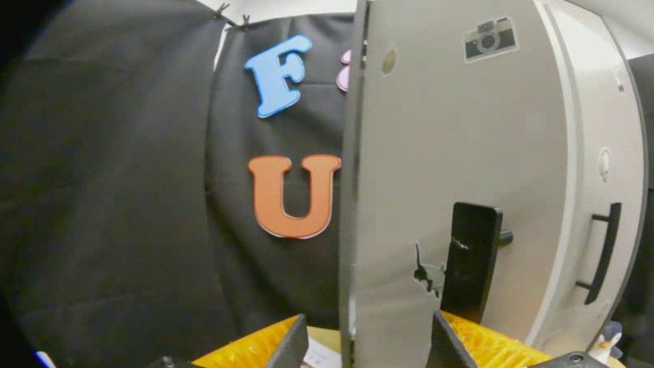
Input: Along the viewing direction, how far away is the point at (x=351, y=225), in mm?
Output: 337 millimeters
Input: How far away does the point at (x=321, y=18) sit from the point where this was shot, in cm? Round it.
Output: 88 centimeters
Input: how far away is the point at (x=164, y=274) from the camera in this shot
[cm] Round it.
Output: 67 centimeters
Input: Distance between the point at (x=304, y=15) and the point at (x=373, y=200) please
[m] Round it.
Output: 1.04 meters
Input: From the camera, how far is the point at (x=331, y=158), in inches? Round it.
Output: 35 inches
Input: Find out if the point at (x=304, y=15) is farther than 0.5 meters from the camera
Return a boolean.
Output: true
